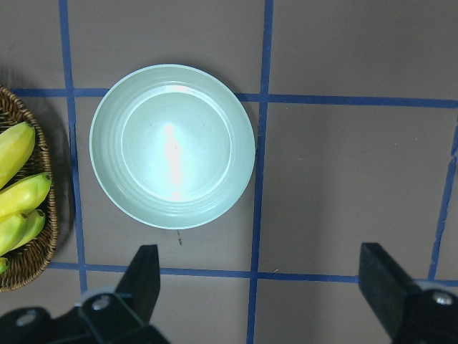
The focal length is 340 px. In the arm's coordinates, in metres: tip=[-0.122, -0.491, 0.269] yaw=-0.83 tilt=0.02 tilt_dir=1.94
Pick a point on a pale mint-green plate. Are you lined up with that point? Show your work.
Pale mint-green plate: pixel (172, 140)
Spot straight below the gripper: (252, 162)
Gap right in the picture ≈ -0.098 m
Gap up in the picture ≈ 0.026 m
Picture right, in the arm's axes = (cos(yaw), sin(yaw)) = (cos(-0.83), sin(-0.83)) = (0.675, -0.738)
Picture up, in the arm's axes = (-sin(yaw), cos(yaw)) = (0.738, 0.675)
Move = gap right × picture right + gap up × picture up = -0.098 × (0.675, -0.738) + 0.026 × (0.738, 0.675) = (-0.047, 0.090) m
Target = tip + move = (-0.122, -0.491) + (-0.047, 0.090) = (-0.169, -0.401) m
Distance to move = √((-0.047)² + 0.090²) = 0.102 m
Lined up (within 0.02 m)? 0.102 ≥ 0.02, so no
